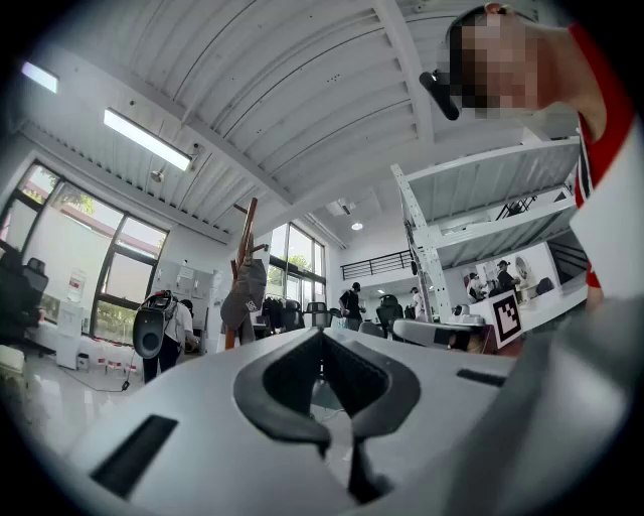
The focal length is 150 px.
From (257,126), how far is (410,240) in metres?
1.87

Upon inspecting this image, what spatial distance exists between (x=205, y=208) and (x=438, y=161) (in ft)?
11.72

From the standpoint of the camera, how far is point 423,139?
4.031 feet

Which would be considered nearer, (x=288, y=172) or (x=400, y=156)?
(x=400, y=156)

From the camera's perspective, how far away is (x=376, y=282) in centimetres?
608.8

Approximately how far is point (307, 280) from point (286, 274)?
1.25m

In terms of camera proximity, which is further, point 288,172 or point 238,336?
point 288,172

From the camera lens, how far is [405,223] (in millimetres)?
1235

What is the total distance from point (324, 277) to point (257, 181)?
5.11 m

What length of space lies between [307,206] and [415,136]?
1.64 m

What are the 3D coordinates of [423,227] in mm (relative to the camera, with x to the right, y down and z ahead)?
(471, -135, 628)

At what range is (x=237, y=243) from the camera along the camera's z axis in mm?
3053

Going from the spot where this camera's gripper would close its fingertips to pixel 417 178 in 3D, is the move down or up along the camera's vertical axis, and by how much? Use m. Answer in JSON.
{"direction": "up", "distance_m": 0.507}

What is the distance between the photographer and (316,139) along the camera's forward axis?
1438 millimetres

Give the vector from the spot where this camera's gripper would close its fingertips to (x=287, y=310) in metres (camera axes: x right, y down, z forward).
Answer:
(-0.555, 0.808, 2.165)

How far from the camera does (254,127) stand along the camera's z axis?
123.0 centimetres

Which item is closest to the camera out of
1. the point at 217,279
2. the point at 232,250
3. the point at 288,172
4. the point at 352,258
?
the point at 288,172

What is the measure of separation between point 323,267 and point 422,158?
5.48 m

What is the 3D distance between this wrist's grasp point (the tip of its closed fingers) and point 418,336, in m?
0.13

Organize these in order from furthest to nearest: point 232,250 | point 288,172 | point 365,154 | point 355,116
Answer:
point 232,250 > point 288,172 > point 365,154 > point 355,116

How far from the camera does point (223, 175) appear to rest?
173.7cm

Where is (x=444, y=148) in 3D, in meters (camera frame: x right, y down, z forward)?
(1.376, -1.213, 1.220)

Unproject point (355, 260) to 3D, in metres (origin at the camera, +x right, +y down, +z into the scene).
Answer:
(1.491, 0.195, 6.648)

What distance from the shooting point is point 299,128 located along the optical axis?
4.283ft

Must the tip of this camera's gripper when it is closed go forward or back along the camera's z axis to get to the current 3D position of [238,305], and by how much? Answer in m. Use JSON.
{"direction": "forward", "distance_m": 0.364}

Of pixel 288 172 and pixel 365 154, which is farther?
pixel 288 172

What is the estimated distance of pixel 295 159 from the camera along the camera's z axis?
1.67m
